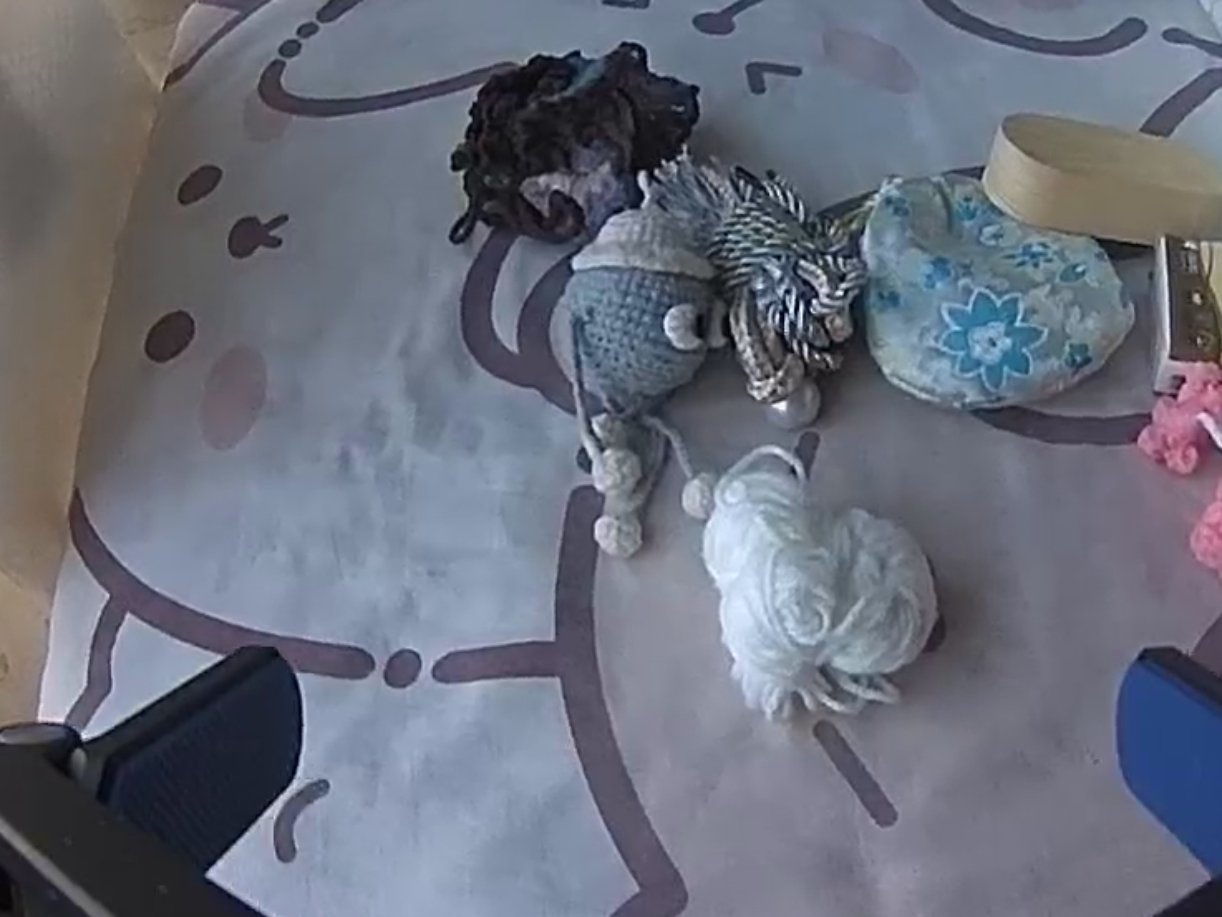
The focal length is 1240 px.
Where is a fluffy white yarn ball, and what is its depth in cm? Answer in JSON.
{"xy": [809, 586], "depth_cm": 31.7}
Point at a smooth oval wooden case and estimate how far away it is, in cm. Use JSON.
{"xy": [1101, 178], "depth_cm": 40.1}
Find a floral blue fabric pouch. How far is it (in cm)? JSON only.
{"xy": [985, 312], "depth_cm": 38.5}
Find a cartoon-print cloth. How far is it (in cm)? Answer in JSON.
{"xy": [415, 488], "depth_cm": 40.4}
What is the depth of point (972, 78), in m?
0.50
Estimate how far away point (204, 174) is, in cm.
52.4
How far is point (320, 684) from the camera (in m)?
0.37
